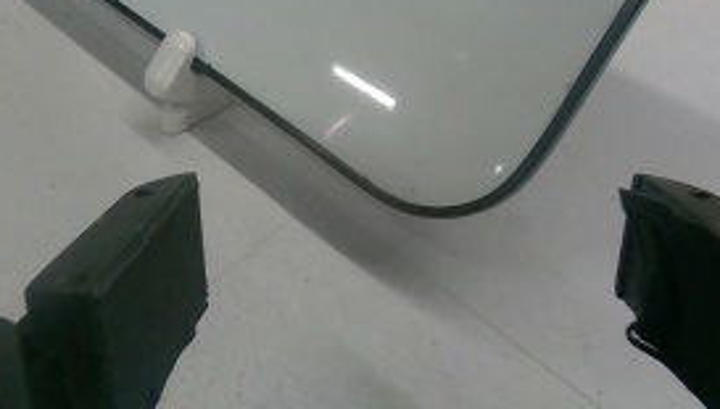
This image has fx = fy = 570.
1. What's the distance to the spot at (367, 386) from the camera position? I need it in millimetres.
153 millimetres.
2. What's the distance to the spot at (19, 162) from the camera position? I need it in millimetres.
187 millimetres.
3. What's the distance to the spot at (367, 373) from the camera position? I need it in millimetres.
155 millimetres.
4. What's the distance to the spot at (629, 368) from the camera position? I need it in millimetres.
165 millimetres.
